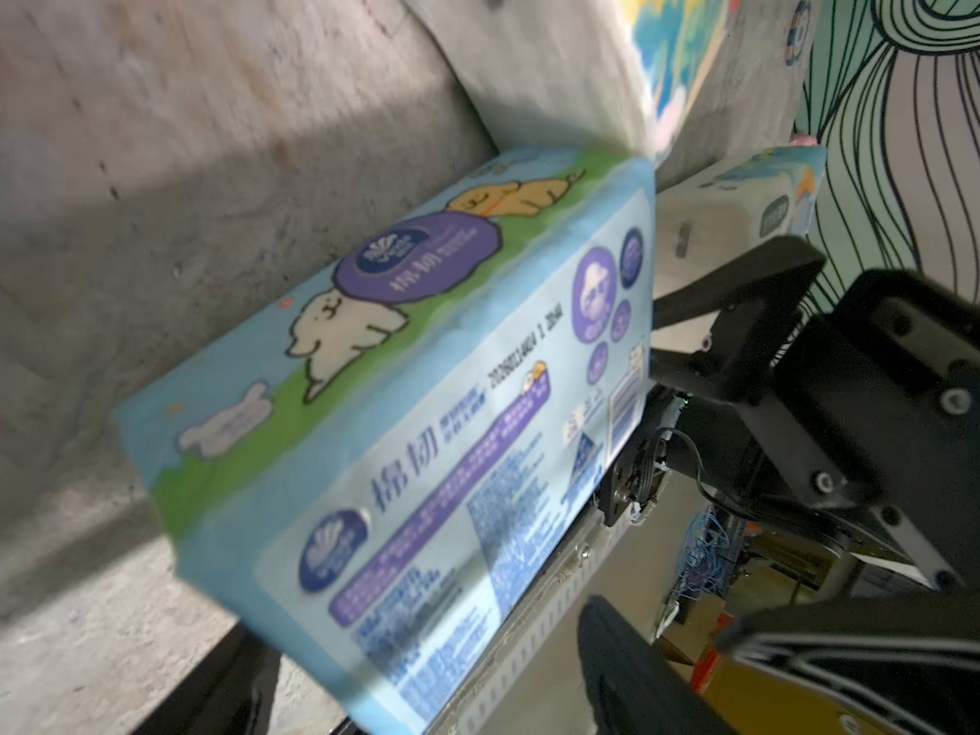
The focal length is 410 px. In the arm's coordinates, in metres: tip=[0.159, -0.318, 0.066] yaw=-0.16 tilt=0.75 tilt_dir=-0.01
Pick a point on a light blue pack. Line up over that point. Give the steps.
Light blue pack: pixel (371, 455)
Going straight down, the gripper lands at: (431, 608)
Gap right in the picture ≈ -0.013 m
Gap up in the picture ≈ 0.042 m
Picture right, in the arm's axes = (cos(yaw), sin(yaw)) = (cos(-0.16), sin(-0.16)) = (0.987, -0.159)
Picture up, in the arm's axes = (-sin(yaw), cos(yaw)) = (0.159, 0.987)
Move = gap right × picture right + gap up × picture up = -0.013 × (0.987, -0.159) + 0.042 × (0.159, 0.987) = (-0.006, 0.044) m
New position = tip + move = (0.159, -0.318) + (-0.006, 0.044) = (0.153, -0.274) m
Distance to move = √((-0.006)² + 0.044²) = 0.044 m
Already lined up (within 0.02 m)? 0.044 ≥ 0.02, so no
